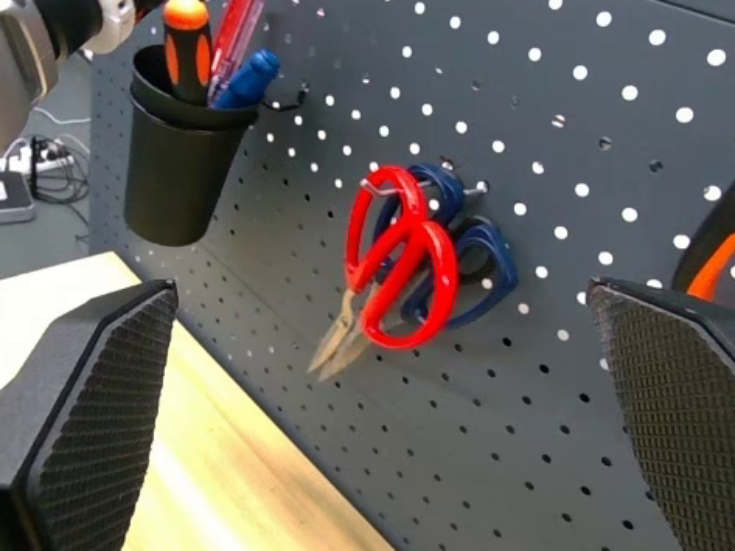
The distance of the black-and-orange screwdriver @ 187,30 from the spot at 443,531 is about 364 mm.
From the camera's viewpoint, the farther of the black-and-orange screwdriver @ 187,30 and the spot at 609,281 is the black-and-orange screwdriver @ 187,30.
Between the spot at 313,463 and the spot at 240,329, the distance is 131 mm.
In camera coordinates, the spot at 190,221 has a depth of 430 mm.
